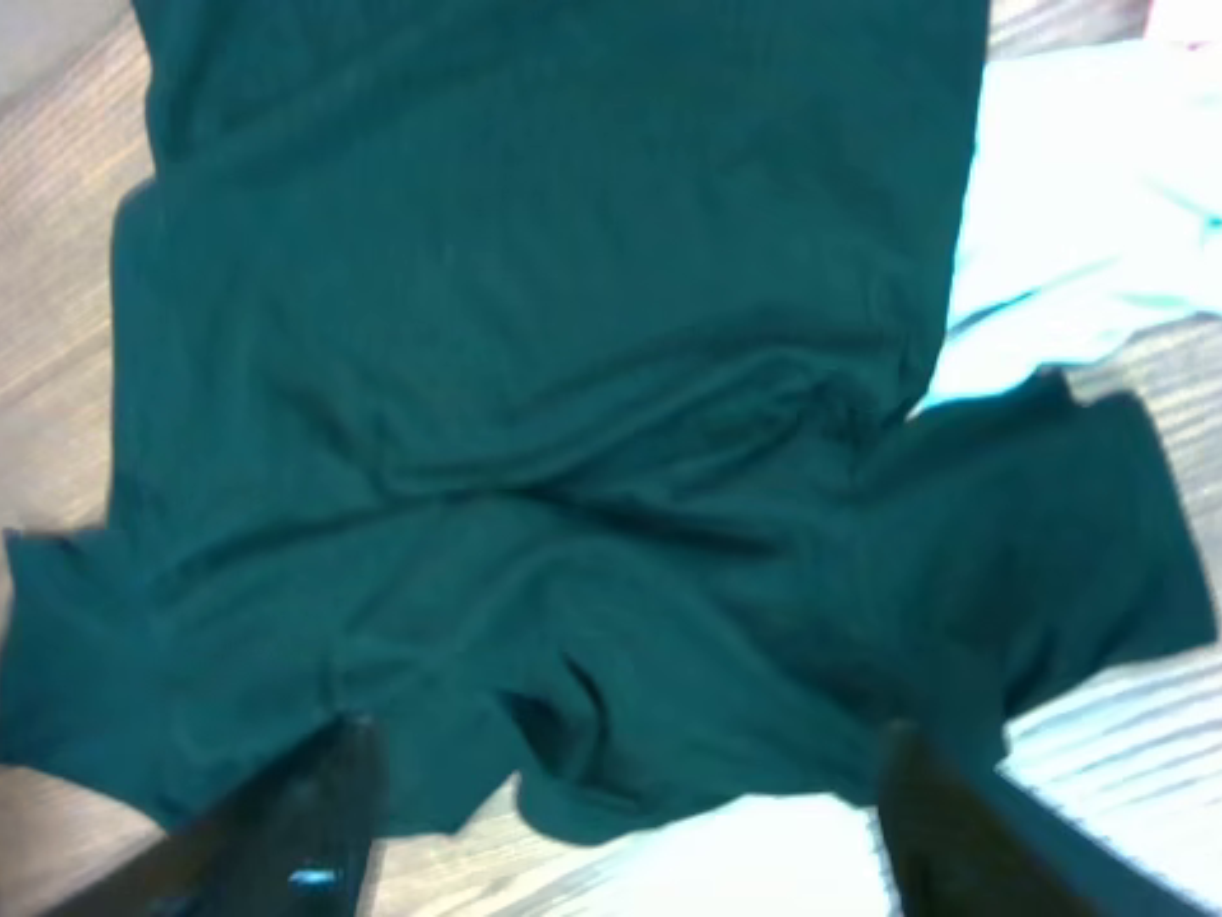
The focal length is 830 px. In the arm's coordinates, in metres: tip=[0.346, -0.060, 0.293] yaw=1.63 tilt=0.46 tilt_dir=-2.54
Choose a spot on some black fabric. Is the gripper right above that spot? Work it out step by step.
Black fabric: at (540, 510)
Spot straight below the gripper: (787, 505)
Gap right in the image ≈ -0.123 m
Gap up in the image ≈ -0.008 m
Image right, in the arm's axes = (cos(yaw), sin(yaw)) = (cos(1.63), sin(1.63)) = (-0.059, 0.998)
Image up, in the arm's axes = (-sin(yaw), cos(yaw)) = (-0.998, -0.059)
Move = gap right * image right + gap up * image up = -0.123 * (-0.059, 0.998) + (-0.008) * (-0.998, -0.059) = (0.015, -0.122) m
Target = tip + move = (0.346, -0.060) + (0.015, -0.122) = (0.361, -0.182) m
Length of the move = sqrt(0.015^2 + (-0.122)^2) = 0.123 m
Lined up (within 0.02 m)? 0.123 >= 0.02, so no
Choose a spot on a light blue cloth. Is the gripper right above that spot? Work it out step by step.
Light blue cloth: at (1213, 179)
Spot straight below the gripper: (787, 505)
Gap right in the image ≈ 0.158 m
Gap up in the image ≈ 0.131 m
Image right, in the arm's axes = (cos(yaw), sin(yaw)) = (cos(1.63), sin(1.63)) = (-0.059, 0.998)
Image up, in the arm's axes = (-sin(yaw), cos(yaw)) = (-0.998, -0.059)
Move = gap right * image right + gap up * image up = 0.158 * (-0.059, 0.998) + 0.131 * (-0.998, -0.059) = (-0.140, 0.150) m
Target = tip + move = (0.346, -0.060) + (-0.140, 0.150) = (0.206, 0.090) m
Length of the move = sqrt((-0.140)^2 + 0.150^2) = 0.205 m
Lined up (within 0.02 m)? 0.205 >= 0.02, so no
